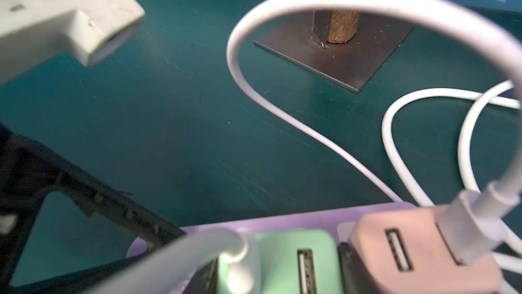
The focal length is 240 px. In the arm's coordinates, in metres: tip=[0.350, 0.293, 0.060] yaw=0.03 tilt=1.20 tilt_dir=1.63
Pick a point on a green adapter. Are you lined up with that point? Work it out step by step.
Green adapter: at (288, 288)
Going straight down, the gripper lands at: (287, 264)
Error right in the picture ≈ 0.001 m
Error up in the picture ≈ -0.011 m
Picture right, in the arm's axes = (cos(yaw), sin(yaw)) = (cos(0.03), sin(0.03)) = (1.000, 0.030)
Picture up, in the arm's axes = (-sin(yaw), cos(yaw)) = (-0.030, 1.000)
Move = error right × picture right + error up × picture up = 0.001 × (1.000, 0.030) + (-0.011) × (-0.030, 1.000) = (0.001, -0.011) m
Goal = tip + move = (0.350, 0.293) + (0.001, -0.011) = (0.351, 0.282) m
Length of the move = √(0.001² + (-0.011)²) = 0.011 m
Lined up (within 0.02 m)? 0.011 < 0.02, so yes
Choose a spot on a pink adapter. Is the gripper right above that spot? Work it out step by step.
Pink adapter: at (420, 266)
Going straight down, the gripper lands at: (287, 264)
Error right in the picture ≈ 0.043 m
Error up in the picture ≈ -0.004 m
Picture right, in the arm's axes = (cos(yaw), sin(yaw)) = (cos(0.03), sin(0.03)) = (1.000, 0.030)
Picture up, in the arm's axes = (-sin(yaw), cos(yaw)) = (-0.030, 1.000)
Move = error right × picture right + error up × picture up = 0.043 × (1.000, 0.030) + (-0.004) × (-0.030, 1.000) = (0.043, -0.003) m
Goal = tip + move = (0.350, 0.293) + (0.043, -0.003) = (0.393, 0.290) m
Length of the move = √(0.043² + (-0.003)²) = 0.043 m
Lined up (within 0.02 m)? 0.043 ≥ 0.02, so no
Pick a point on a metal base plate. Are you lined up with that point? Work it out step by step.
Metal base plate: at (333, 58)
Going straight down, the gripper lands at: (287, 264)
Error right in the picture ≈ 0.053 m
Error up in the picture ≈ 0.200 m
Picture right, in the arm's axes = (cos(yaw), sin(yaw)) = (cos(0.03), sin(0.03)) = (1.000, 0.030)
Picture up, in the arm's axes = (-sin(yaw), cos(yaw)) = (-0.030, 1.000)
Move = error right × picture right + error up × picture up = 0.053 × (1.000, 0.030) + 0.200 × (-0.030, 1.000) = (0.047, 0.202) m
Goal = tip + move = (0.350, 0.293) + (0.047, 0.202) = (0.397, 0.495) m
Length of the move = √(0.047² + 0.202²) = 0.207 m
Lined up (within 0.02 m)? 0.207 ≥ 0.02, so no
